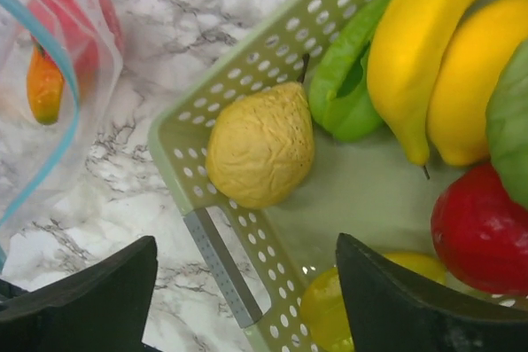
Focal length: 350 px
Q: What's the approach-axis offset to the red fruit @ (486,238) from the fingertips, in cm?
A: 0.9 cm more.
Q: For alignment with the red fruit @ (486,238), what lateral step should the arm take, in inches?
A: 4.5 in right.
